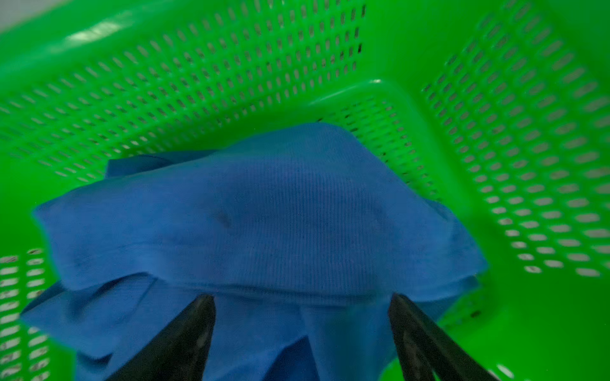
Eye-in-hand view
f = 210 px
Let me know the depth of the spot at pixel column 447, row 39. roughly 13.2 cm
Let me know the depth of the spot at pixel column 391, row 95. roughly 18.2 cm
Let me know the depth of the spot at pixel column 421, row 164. roughly 17.3 cm
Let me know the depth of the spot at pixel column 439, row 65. roughly 14.6 cm
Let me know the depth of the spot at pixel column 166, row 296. roughly 11.8 cm
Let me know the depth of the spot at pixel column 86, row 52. roughly 10.9 cm
